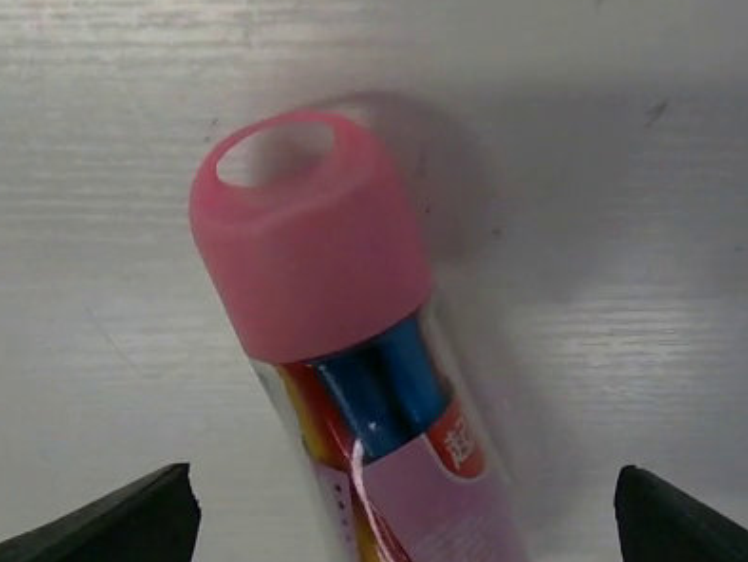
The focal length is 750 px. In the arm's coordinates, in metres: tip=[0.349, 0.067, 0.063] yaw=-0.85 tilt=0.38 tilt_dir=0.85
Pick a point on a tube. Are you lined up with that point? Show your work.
Tube: pixel (369, 395)
Going straight down, the gripper lands at: (407, 456)
Gap right in the picture ~ -0.008 m
Gap up in the picture ~ 0.014 m
Picture right, in the arm's axes = (cos(yaw), sin(yaw)) = (cos(-0.85), sin(-0.85)) = (0.660, -0.751)
Picture up, in the arm's axes = (-sin(yaw), cos(yaw)) = (0.751, 0.660)
Move = gap right * picture right + gap up * picture up = -0.008 * (0.660, -0.751) + 0.014 * (0.751, 0.660) = (0.005, 0.015) m
New position = tip + move = (0.349, 0.067) + (0.005, 0.015) = (0.354, 0.082) m
Length of the move = sqrt(0.005**2 + 0.015**2) = 0.016 m
Lined up (within 0.02 m)? 0.016 < 0.02, so yes
